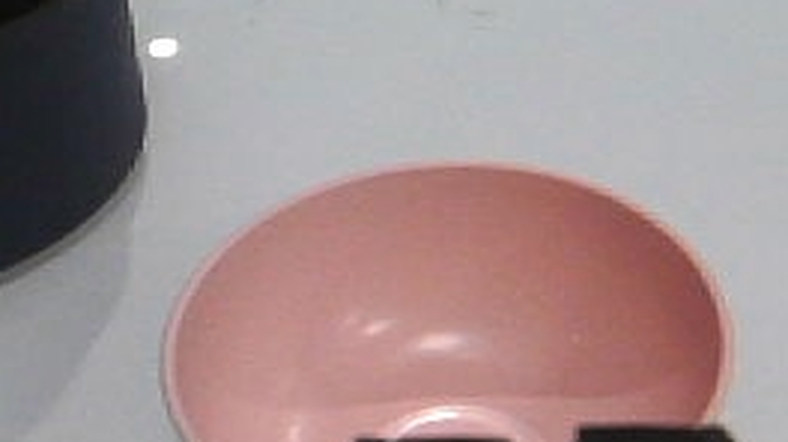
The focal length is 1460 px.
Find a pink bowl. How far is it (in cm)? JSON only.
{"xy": [499, 303], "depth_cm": 40.8}
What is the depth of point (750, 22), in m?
0.582
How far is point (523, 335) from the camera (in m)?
0.404
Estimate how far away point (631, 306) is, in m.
0.386
